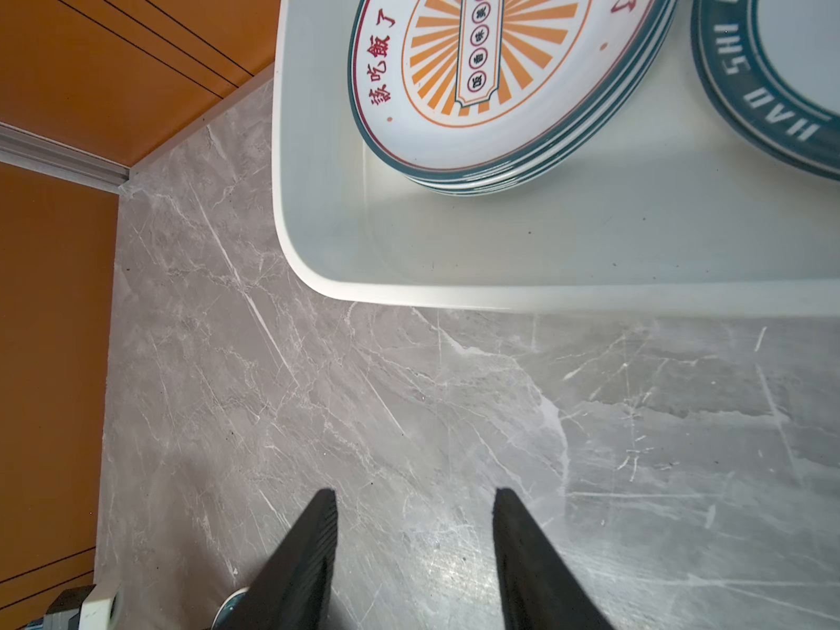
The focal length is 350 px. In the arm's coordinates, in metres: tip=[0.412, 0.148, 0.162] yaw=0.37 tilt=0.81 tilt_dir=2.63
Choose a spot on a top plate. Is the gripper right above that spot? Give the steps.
Top plate: at (472, 77)
Going straight down, the gripper lands at: (544, 420)
Offset right in the picture ≈ -0.025 m
Offset up in the picture ≈ 0.203 m
Picture right, in the arm's axes = (cos(yaw), sin(yaw)) = (cos(0.37), sin(0.37)) = (0.932, 0.362)
Picture up, in the arm's axes = (-sin(yaw), cos(yaw)) = (-0.362, 0.932)
Move = offset right × picture right + offset up × picture up = -0.025 × (0.932, 0.362) + 0.203 × (-0.362, 0.932) = (-0.097, 0.180) m
Target = tip + move = (0.412, 0.148) + (-0.097, 0.180) = (0.315, 0.328) m
Length of the move = √((-0.097)² + 0.180²) = 0.204 m
Lined up (within 0.02 m)? 0.204 ≥ 0.02, so no
